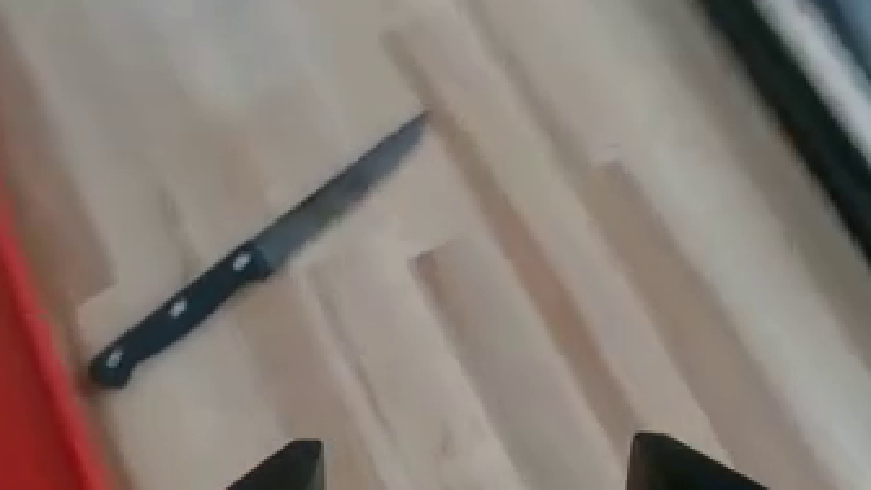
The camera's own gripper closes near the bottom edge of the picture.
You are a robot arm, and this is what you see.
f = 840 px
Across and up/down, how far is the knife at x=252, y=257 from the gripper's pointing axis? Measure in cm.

The gripper should go 8.0 cm to the left and 5.8 cm down.

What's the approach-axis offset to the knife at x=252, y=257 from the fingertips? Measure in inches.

12.0 in.

